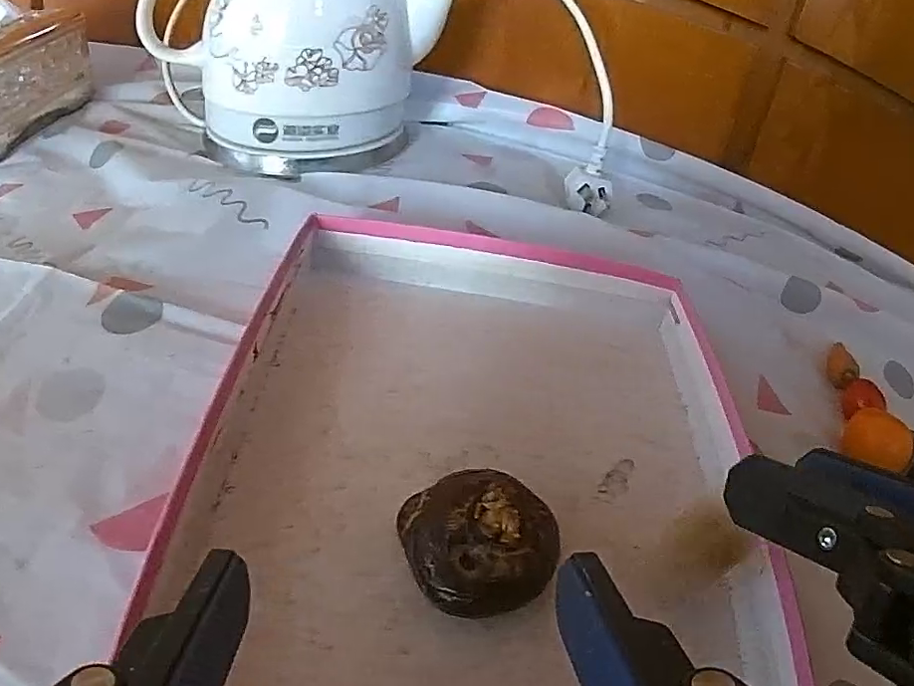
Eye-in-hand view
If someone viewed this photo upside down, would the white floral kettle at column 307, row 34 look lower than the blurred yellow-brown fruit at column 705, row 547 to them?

yes

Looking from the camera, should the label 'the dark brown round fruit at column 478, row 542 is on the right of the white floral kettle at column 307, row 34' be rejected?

no

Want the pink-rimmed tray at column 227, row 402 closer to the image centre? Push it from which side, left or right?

left

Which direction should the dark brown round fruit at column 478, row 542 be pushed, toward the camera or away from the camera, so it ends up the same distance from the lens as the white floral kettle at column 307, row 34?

away from the camera

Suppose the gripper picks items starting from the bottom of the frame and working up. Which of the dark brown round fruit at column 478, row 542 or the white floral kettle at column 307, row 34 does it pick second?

the white floral kettle

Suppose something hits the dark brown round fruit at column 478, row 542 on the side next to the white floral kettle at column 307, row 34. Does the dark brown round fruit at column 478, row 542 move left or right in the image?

right

